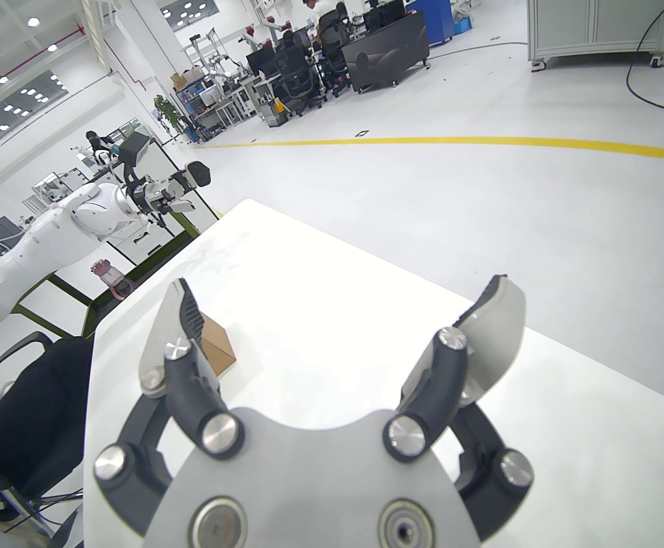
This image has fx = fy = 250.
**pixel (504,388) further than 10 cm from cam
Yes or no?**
yes

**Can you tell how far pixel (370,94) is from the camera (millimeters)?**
Approximately 3437 mm.

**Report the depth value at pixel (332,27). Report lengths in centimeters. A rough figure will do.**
Close to 337 cm.

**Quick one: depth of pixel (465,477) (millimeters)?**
I'd say 68 mm.

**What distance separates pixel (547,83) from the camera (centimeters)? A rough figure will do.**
Estimated at 181 cm.

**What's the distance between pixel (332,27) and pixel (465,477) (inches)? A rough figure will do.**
Estimated: 186 in.

